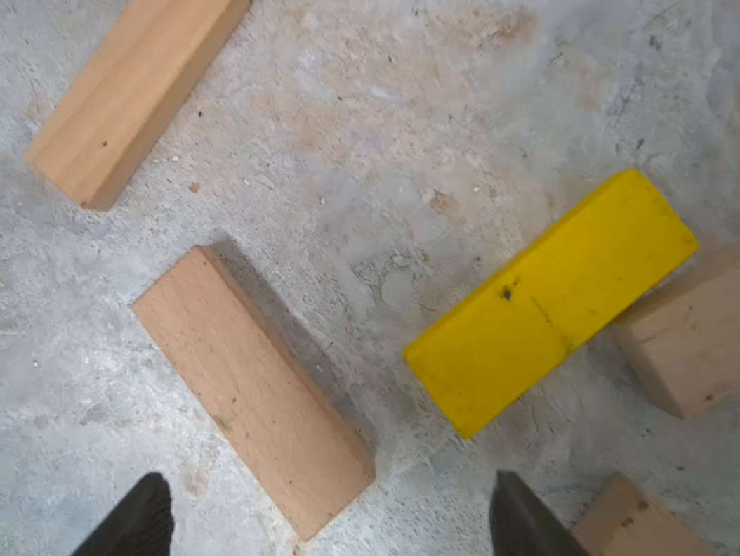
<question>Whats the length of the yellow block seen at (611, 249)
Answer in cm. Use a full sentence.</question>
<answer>The physical length of the yellow block seen at (611, 249) comes to roughly 9.0 cm.</answer>
